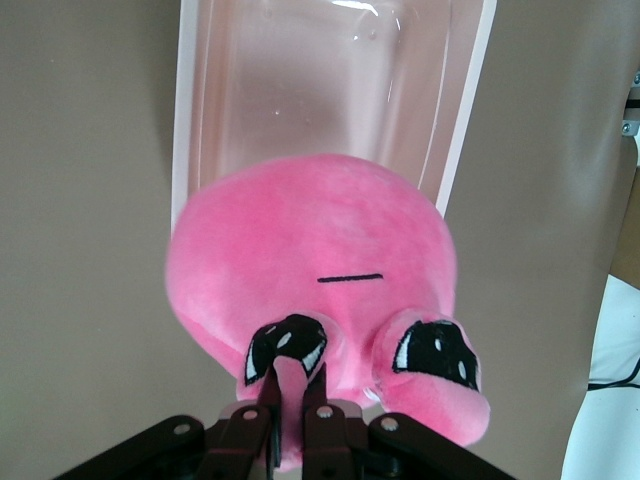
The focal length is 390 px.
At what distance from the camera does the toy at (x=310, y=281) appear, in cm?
Its depth is about 20.2 cm.
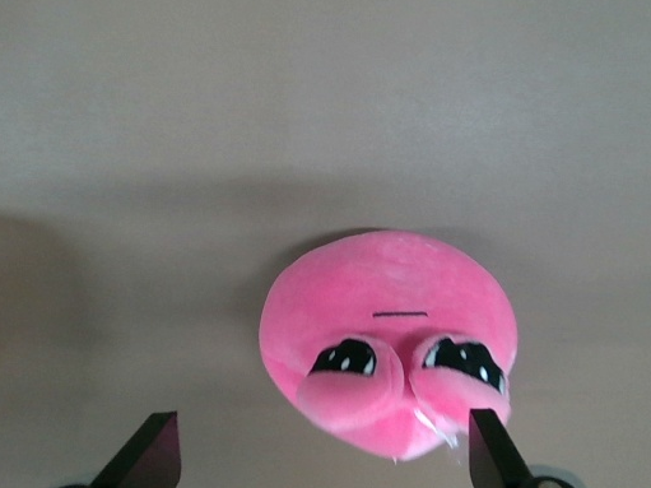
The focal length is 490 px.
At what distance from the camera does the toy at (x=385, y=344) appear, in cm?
Its depth is about 29.1 cm.
